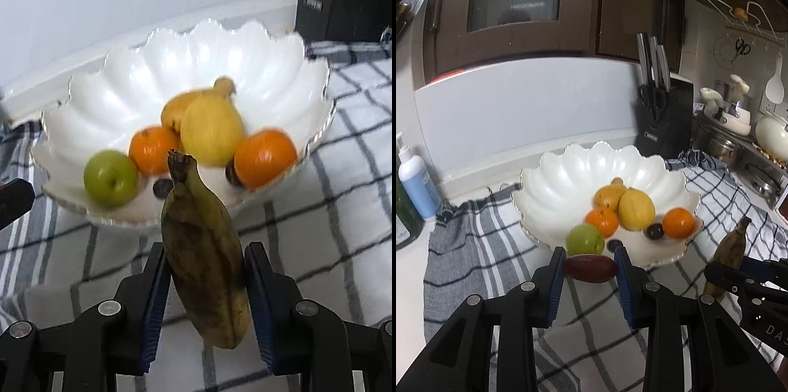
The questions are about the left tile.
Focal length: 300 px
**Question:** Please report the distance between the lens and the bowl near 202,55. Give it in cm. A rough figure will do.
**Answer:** That's 35 cm.

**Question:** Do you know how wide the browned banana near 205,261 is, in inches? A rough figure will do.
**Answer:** About 1 in, judging by the image.

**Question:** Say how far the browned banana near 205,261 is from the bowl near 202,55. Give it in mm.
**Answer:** The distance is about 305 mm.

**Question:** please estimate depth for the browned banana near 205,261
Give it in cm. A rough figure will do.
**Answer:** That's 10 cm.

